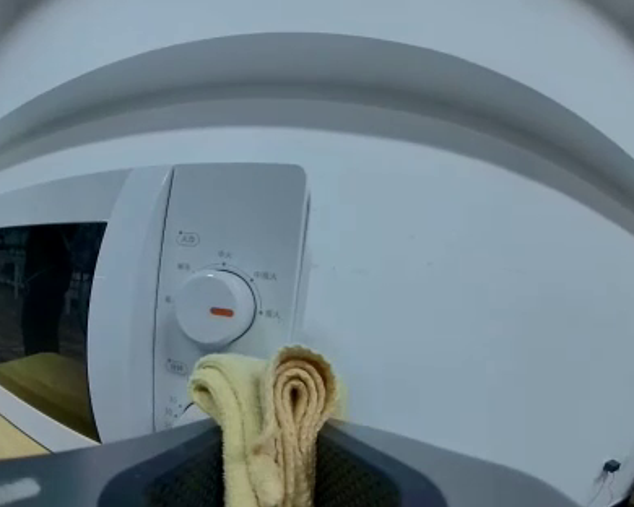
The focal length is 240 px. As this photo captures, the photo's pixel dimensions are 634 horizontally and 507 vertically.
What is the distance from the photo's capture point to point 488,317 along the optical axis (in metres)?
0.534

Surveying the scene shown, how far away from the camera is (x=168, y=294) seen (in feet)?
0.371

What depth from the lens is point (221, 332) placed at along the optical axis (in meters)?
0.101

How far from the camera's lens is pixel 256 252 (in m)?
0.122

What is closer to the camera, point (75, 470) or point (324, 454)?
point (75, 470)

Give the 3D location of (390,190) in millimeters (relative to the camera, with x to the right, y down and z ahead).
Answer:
(172, -147, 579)

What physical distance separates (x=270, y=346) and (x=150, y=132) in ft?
2.565

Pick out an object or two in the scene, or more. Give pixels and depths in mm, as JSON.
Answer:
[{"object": "cloth", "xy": [265, 421], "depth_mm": 70}]

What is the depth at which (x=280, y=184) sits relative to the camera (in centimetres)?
12.8

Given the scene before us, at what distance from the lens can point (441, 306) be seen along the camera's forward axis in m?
0.534

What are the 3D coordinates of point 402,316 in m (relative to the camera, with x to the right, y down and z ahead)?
(0.192, 0.133, 0.527)

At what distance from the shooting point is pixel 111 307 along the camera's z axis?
9.7 centimetres

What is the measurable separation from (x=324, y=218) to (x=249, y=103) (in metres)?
0.384

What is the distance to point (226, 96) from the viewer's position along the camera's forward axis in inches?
24.48

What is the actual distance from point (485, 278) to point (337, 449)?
24.60 inches

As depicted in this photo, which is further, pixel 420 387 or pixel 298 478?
pixel 420 387

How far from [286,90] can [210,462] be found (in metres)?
0.766

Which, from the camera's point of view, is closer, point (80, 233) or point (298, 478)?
point (298, 478)
